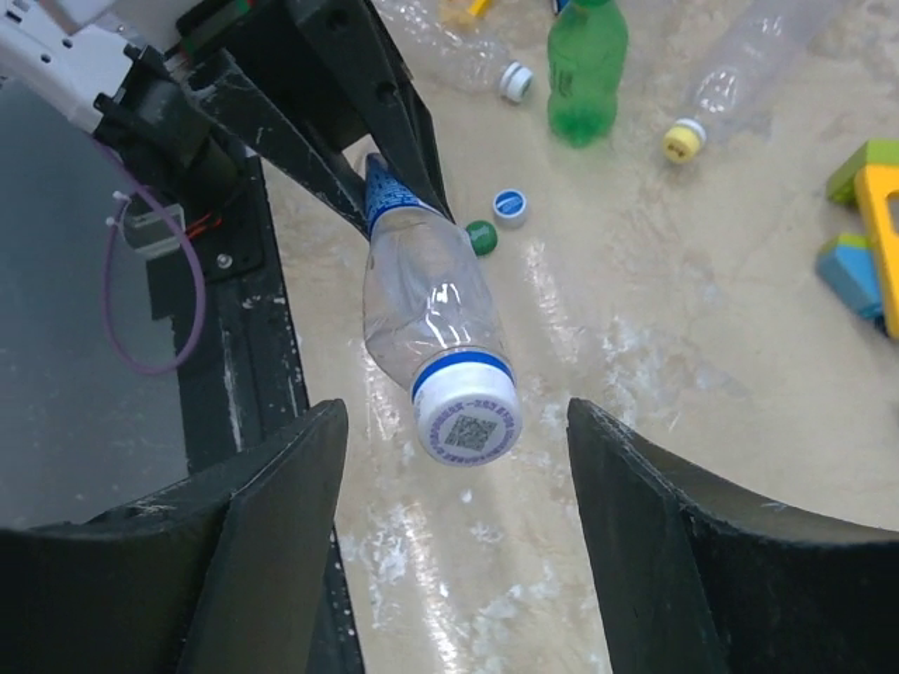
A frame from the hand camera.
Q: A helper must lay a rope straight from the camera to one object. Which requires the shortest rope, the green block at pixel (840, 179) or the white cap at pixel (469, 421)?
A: the white cap
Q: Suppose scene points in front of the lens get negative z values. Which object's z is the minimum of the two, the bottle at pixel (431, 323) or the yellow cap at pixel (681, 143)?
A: the yellow cap
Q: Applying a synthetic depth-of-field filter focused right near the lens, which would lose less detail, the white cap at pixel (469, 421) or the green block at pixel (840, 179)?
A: the white cap
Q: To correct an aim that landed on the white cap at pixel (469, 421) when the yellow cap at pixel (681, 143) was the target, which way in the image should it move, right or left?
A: right
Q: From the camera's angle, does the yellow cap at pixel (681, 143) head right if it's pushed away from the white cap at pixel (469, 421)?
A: yes
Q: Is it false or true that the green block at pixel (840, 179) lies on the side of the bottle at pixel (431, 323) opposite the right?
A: false
